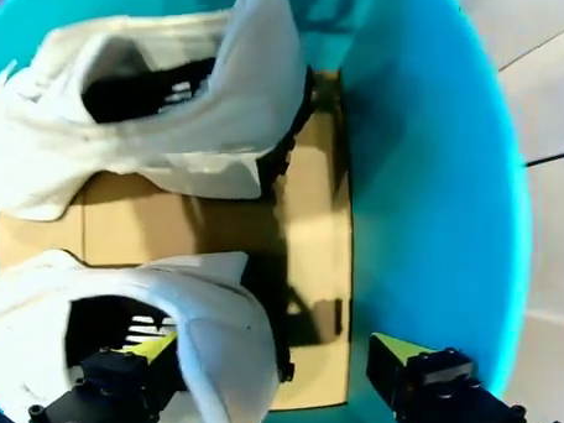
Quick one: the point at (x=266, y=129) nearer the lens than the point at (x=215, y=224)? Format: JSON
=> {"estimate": true}
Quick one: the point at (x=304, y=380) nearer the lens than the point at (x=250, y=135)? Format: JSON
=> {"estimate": false}
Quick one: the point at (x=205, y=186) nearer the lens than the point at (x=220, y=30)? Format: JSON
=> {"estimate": false}
